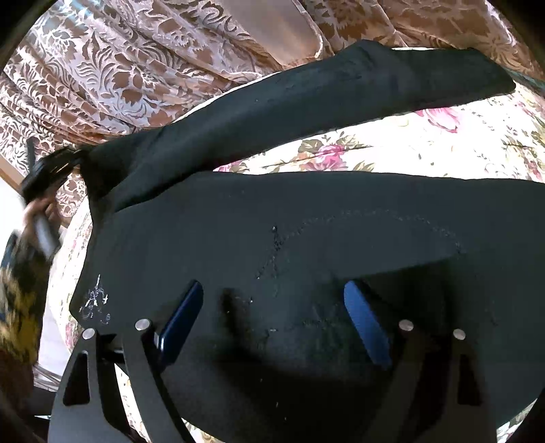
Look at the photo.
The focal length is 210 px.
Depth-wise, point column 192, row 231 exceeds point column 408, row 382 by 12.9 centimetres.
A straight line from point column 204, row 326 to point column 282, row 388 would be 6.5 centimetres long.
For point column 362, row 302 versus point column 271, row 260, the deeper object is point column 271, row 260.
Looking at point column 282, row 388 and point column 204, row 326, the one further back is point column 204, row 326.
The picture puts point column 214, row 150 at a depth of 20.0 centimetres.
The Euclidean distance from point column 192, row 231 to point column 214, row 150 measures 8.9 centimetres.
